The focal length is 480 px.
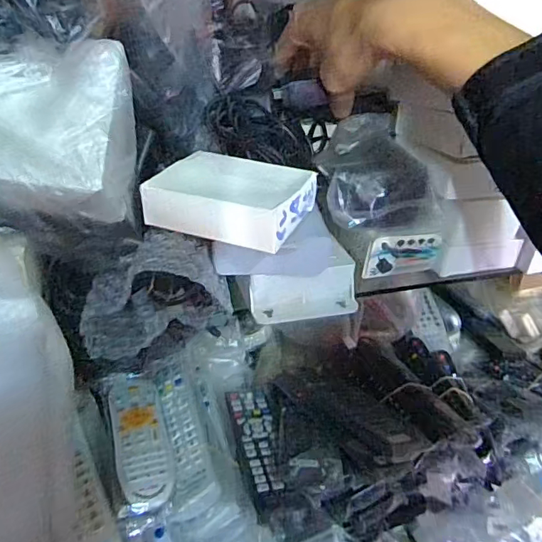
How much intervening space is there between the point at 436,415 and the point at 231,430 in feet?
0.69

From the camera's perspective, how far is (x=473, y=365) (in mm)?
656

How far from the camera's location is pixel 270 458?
18.34 inches

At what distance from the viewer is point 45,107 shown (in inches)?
10.73

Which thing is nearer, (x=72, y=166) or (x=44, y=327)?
(x=44, y=327)

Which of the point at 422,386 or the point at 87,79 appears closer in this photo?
the point at 87,79

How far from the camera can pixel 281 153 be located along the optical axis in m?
0.40

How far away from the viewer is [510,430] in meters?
0.54

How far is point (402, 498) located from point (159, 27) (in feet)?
1.51

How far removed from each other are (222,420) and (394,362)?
0.21 m

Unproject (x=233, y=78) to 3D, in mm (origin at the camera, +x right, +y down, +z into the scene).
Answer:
(-32, -163, 404)

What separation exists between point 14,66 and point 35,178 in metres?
0.07

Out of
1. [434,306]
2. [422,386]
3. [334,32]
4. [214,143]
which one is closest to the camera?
[334,32]

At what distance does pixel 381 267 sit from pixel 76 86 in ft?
0.85

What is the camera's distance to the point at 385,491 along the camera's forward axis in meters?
0.45

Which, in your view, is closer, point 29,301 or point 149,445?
point 29,301

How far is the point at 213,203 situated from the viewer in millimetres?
291

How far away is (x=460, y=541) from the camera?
0.75 meters

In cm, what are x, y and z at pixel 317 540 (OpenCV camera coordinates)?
(3.9, 23.0, 40.9)

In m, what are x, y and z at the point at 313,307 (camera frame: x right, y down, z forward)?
(0.032, 0.027, 0.358)

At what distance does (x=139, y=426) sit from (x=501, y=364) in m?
0.48

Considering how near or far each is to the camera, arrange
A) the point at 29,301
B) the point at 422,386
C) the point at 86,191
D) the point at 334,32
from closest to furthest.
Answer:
the point at 29,301 → the point at 86,191 → the point at 334,32 → the point at 422,386

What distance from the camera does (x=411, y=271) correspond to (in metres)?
0.41
